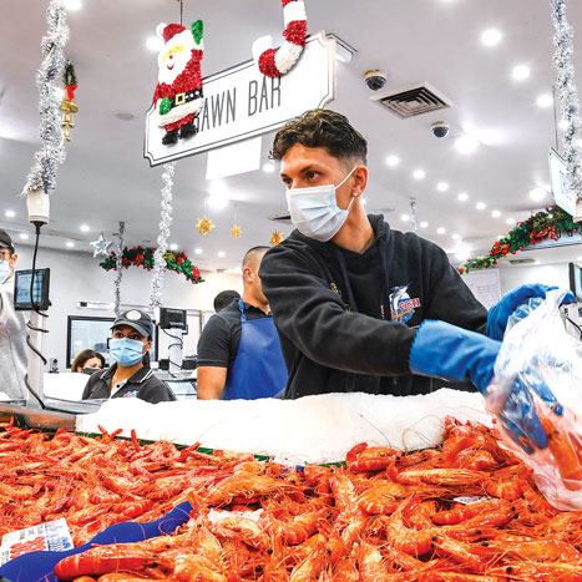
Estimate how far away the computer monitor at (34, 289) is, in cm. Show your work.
Opposite edges: (36, 268), (36, 311)
Real size ≈ 19.3 cm
Apparent size = 311 - 268 = 43 px
Focal length ≈ 510 px
Depth = focal length * real size / apparent size = 510 * 19.3 / 43 = 228.9 cm
